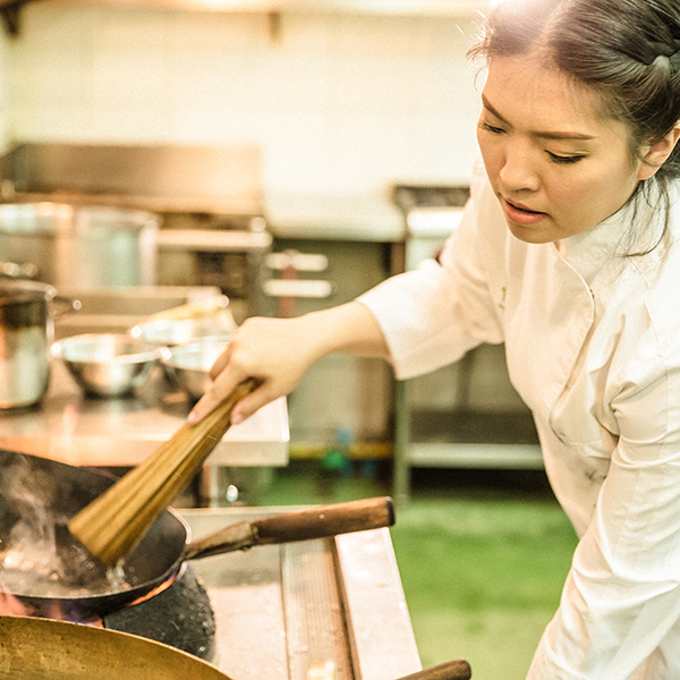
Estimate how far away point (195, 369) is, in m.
1.816
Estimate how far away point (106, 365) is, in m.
1.785
